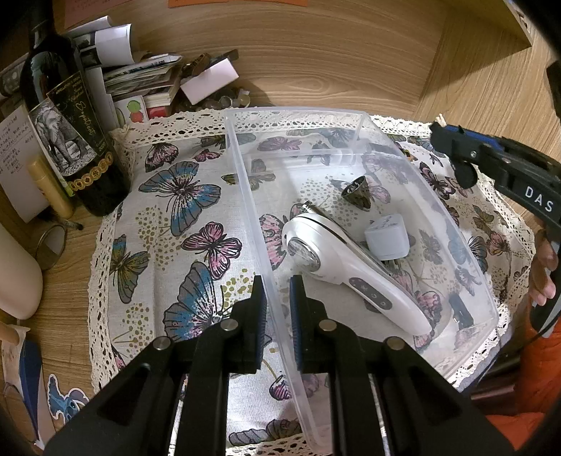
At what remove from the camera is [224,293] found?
162mm

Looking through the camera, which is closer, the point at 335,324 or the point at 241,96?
the point at 335,324

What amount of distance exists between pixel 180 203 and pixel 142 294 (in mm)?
98

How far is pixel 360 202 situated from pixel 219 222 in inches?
5.74

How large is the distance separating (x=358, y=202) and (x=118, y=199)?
0.270 meters

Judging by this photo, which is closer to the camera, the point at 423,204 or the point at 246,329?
the point at 246,329

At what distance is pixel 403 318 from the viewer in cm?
14.4

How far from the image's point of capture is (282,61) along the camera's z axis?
0.943ft

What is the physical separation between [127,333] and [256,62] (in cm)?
38.6

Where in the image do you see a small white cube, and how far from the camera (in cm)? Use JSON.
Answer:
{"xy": [386, 239], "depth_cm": 17.2}

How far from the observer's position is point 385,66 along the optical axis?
316mm

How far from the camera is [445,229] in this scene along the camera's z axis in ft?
0.501

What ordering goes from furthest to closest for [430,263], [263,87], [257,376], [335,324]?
[263,87], [430,263], [257,376], [335,324]

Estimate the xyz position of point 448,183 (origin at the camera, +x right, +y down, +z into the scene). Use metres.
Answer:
(0.289, -0.076, 0.295)

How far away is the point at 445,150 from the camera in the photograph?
123 mm

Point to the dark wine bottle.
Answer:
(71, 131)

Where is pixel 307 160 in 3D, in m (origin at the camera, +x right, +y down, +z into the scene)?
(0.033, -0.084, 0.266)

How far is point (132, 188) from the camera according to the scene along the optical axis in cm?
21.8

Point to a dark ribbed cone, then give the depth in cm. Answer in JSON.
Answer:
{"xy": [359, 191], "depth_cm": 21.9}

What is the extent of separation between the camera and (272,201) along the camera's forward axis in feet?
0.730
